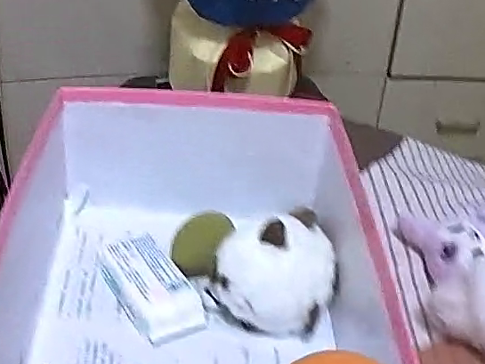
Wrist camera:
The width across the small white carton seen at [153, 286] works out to 1.7 inches.
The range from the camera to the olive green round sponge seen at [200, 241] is 17.7 inches.
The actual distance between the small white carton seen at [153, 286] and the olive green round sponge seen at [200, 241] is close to 1.9 inches.
